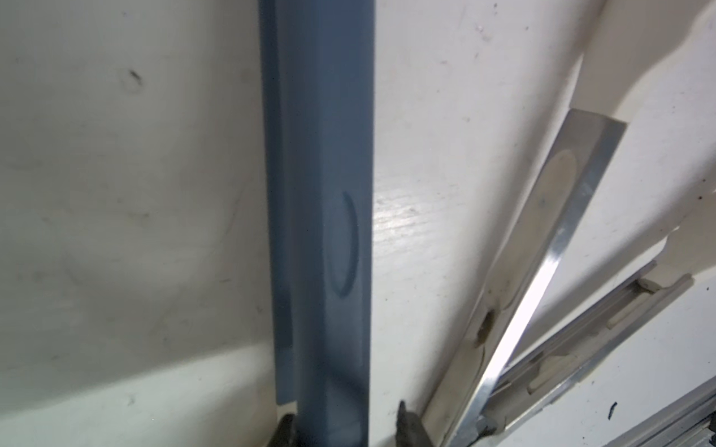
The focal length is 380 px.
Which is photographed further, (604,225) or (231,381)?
(604,225)

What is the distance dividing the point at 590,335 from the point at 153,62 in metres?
0.19

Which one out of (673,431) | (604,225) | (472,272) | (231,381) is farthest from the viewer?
(673,431)

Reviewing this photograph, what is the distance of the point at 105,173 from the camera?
0.08m

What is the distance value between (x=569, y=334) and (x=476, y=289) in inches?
2.66

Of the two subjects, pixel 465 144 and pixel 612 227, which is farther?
pixel 612 227

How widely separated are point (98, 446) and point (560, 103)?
0.537 ft

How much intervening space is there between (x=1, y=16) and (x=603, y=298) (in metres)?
0.22

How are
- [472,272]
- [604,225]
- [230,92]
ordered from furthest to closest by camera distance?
[604,225], [472,272], [230,92]

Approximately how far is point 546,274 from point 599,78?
0.191ft

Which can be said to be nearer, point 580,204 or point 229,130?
point 229,130

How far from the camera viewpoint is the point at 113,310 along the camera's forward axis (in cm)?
8.9

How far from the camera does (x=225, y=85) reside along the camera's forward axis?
80mm

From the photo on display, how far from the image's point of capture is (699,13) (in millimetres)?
93

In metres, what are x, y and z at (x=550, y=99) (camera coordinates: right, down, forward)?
(0.061, -0.037, 0.120)

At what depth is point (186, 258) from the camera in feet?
0.30

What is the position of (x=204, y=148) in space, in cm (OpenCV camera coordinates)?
(-3.4, -1.6, 8.3)

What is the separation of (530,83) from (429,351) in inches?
3.68

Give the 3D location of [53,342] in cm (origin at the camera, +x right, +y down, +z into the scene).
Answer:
(-6.9, 2.5, 8.6)

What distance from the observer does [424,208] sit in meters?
0.12

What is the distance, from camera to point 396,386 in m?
0.14

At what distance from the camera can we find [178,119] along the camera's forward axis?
3.12 inches

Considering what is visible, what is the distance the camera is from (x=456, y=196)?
11.9 cm
